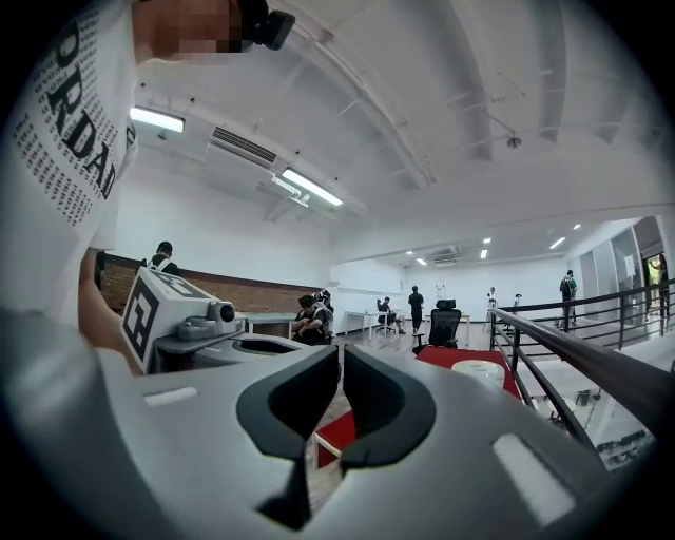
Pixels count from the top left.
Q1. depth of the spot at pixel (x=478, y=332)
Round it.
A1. around 12 ft

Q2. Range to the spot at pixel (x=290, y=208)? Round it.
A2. around 9 ft

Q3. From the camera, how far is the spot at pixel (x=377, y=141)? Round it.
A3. around 6 ft

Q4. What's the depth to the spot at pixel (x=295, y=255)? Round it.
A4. around 12 ft

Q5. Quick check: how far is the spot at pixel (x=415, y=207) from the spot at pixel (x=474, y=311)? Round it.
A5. around 15 ft

